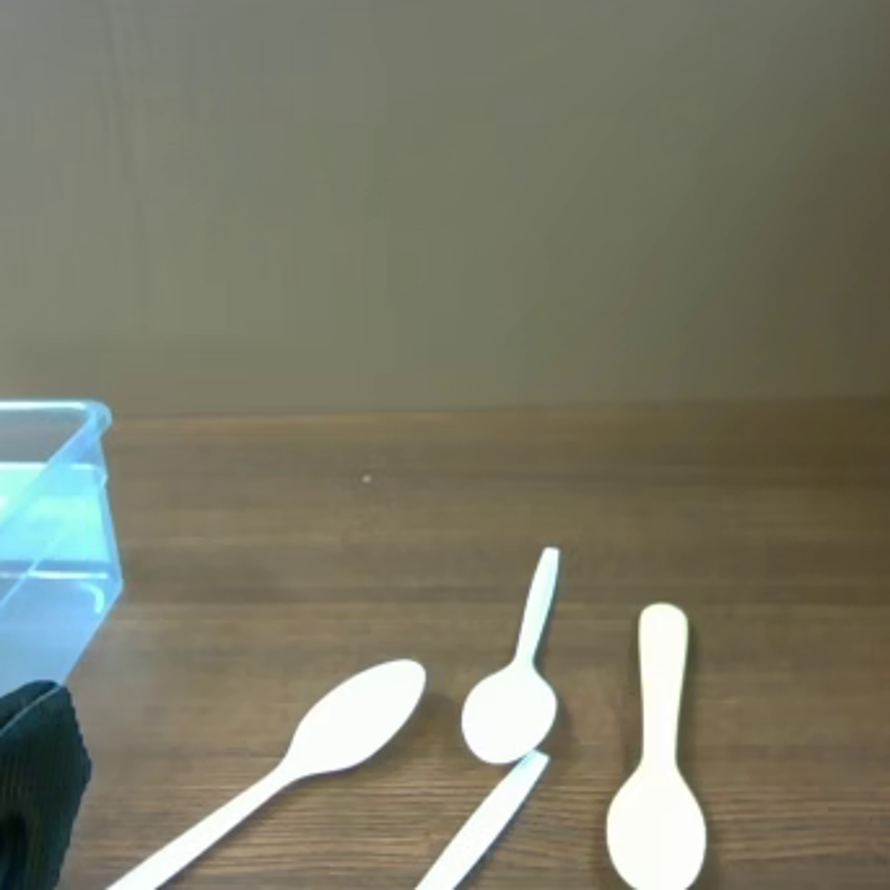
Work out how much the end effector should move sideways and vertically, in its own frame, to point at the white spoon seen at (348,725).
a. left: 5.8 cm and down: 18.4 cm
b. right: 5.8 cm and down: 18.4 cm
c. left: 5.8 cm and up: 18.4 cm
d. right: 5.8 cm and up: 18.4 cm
a
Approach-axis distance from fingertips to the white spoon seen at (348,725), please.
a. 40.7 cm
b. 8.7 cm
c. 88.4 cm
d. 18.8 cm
d
